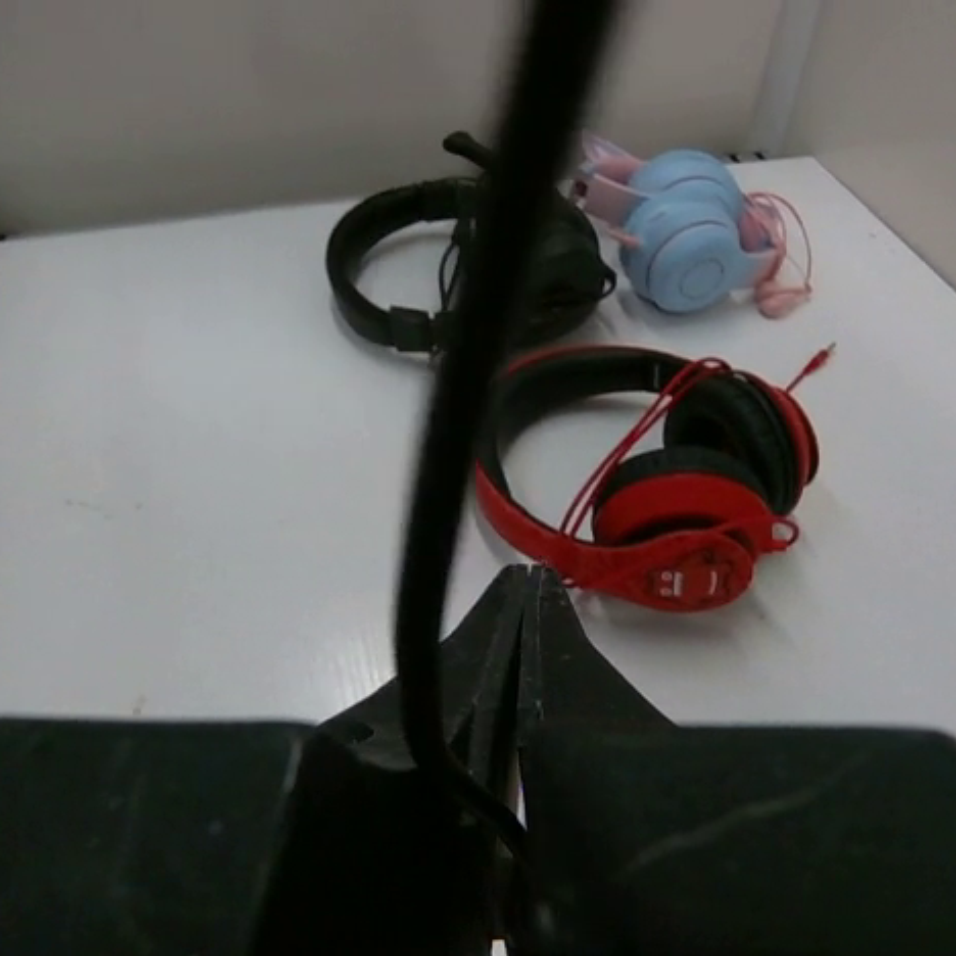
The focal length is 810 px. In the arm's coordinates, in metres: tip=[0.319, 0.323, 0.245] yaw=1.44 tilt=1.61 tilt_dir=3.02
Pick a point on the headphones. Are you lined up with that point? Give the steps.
Headphones: pixel (689, 511)
Spot straight below the gripper: (482, 914)
Offset right in the image: about 0.079 m
Offset up in the image: about 0.149 m
Image right, in the arm's axes = (cos(yaw), sin(yaw)) = (cos(1.44), sin(1.44)) = (0.130, 0.991)
Image up, in the arm's axes = (-sin(yaw), cos(yaw)) = (-0.991, 0.130)
Move = offset right * image right + offset up * image up = 0.079 * (0.130, 0.991) + 0.149 * (-0.991, 0.130) = (-0.137, 0.098) m
Goal = tip + move = (0.319, 0.323) + (-0.137, 0.098) = (0.182, 0.421) m
Distance to move = sqrt((-0.137)^2 + 0.098^2) = 0.168 m
Lined up (within 0.02 m)? 0.168 >= 0.02, so no
